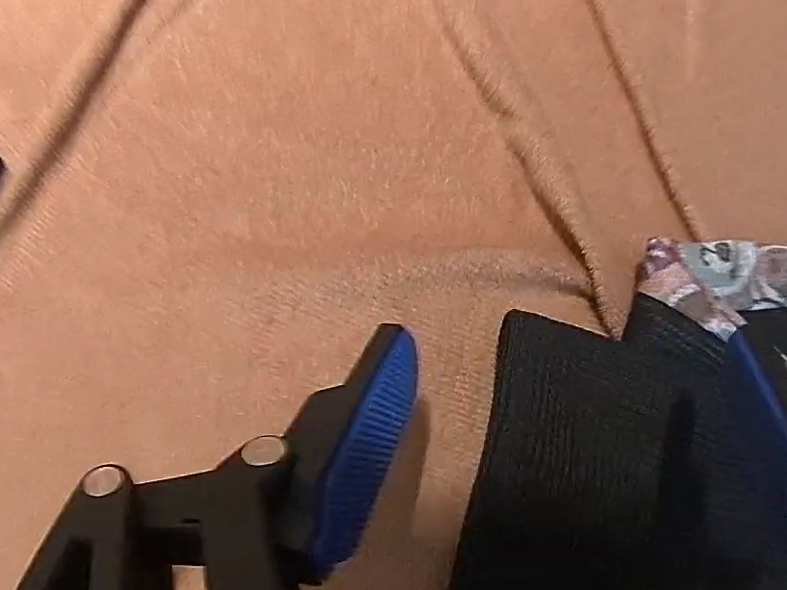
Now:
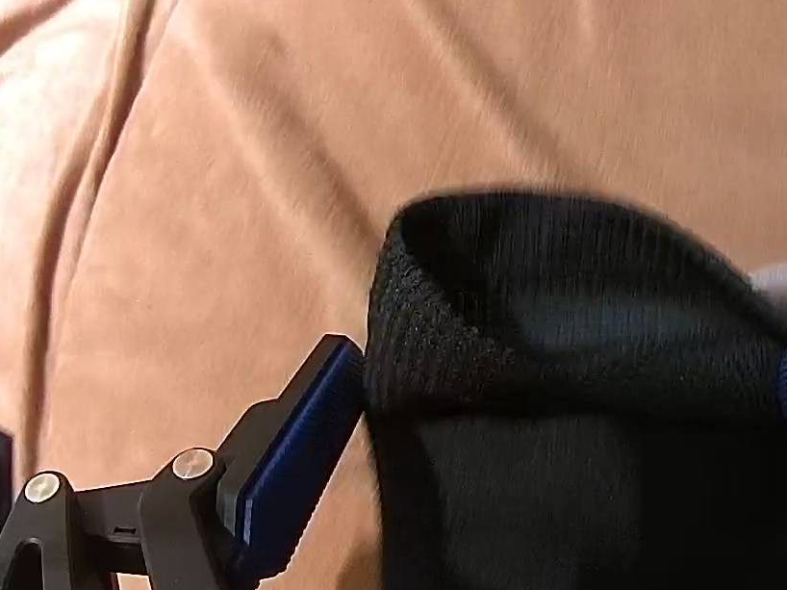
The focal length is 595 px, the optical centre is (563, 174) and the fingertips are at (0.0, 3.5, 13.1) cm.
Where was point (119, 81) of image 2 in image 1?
out of view
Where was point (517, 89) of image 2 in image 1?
[643, 82]
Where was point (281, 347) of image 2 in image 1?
[445, 178]
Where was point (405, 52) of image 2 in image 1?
[572, 16]
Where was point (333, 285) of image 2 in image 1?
[499, 147]
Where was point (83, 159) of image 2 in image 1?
out of view
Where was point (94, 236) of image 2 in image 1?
[213, 3]
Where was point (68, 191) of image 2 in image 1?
out of view
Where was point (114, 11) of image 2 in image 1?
out of view
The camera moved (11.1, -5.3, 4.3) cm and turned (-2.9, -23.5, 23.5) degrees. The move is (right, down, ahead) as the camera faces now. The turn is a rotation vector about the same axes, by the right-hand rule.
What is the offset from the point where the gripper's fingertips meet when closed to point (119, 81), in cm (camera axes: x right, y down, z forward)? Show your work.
Match in image 1: out of view, so can't triangulate
Depth ~ 18.6 cm
Right of the camera ~ -17.6 cm
Down from the camera ~ -3.7 cm
From the fingertips = (right, down, depth) - fingertips = (-17.6, -3.7, 18.6) - (0.0, 3.5, 13.1) = (-17.6, -7.2, 5.5) cm
Would closing now pinch that exact spot? no
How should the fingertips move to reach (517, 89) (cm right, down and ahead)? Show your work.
Match in image 1: (643, 82)
Lens distortion: small
Corrected for the turn = (643, 82) rotated by (2.9, 23.5, -23.5) degrees = (856, -47)
Parallax in x = 856 - 517 = 339 px
Pixels from centre = 856 - 563 = 293 px
Depth = (focal length * move right - pixels from centre * move ahead) / parallax = (595 * 11.1 - 293 * 4.3) / 339 = (6604.5 - 1259.9) / 339 = 5344.6 / 339 = 15.8 cm
Right of the camera = (x - centre x) * depth / focal length = (517 - 563) * 15.8 / 595 = -1.2 cm
Down from the camera = (y - centre y) * depth / focal length = (89 - 174) * 15.8 / 595 = -2.3 cm
From the fingertips = (right, down, depth) - fingertips = (-1.2, -2.3, 15.8) - (0.0, 3.5, 13.1) = (-1.2, -5.8, 2.7) cm
Would closing now pinch that exact spot? no
